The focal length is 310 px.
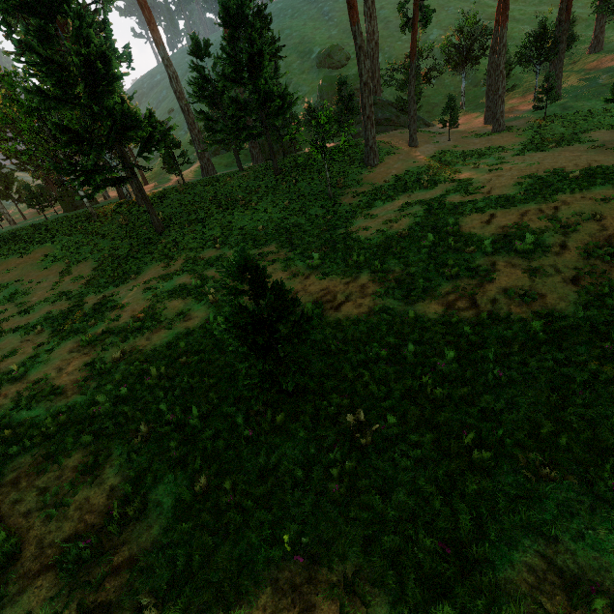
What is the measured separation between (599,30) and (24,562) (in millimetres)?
61189

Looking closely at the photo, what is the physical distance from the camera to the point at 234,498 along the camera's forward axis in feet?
17.1

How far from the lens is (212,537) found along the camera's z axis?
491 cm

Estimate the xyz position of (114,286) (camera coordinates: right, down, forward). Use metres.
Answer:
(-10.83, -1.14, 17.39)

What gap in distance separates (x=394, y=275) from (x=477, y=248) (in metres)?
3.10

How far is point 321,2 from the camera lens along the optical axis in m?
71.9

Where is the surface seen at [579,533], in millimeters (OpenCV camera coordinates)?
(3419, 2839, 3890)

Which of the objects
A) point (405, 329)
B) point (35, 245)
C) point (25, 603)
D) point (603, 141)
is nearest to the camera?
point (25, 603)

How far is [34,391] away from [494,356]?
13311 mm

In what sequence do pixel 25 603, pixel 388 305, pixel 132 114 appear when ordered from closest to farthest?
1. pixel 25 603
2. pixel 388 305
3. pixel 132 114

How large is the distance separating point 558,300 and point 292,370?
7437 millimetres

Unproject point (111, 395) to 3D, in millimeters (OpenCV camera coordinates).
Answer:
(-5327, 2428, 8432)

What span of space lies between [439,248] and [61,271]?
2338 centimetres

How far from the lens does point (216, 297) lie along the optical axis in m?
12.9

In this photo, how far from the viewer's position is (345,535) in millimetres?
4478

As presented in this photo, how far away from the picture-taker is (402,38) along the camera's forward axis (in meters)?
53.5

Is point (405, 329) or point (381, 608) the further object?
point (405, 329)

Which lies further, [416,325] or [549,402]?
[416,325]

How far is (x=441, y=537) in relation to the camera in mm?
4085

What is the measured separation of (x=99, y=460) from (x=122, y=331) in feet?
20.8

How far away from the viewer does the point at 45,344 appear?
12.5 meters

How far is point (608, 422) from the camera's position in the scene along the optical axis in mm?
5038

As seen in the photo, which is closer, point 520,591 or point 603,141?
point 520,591
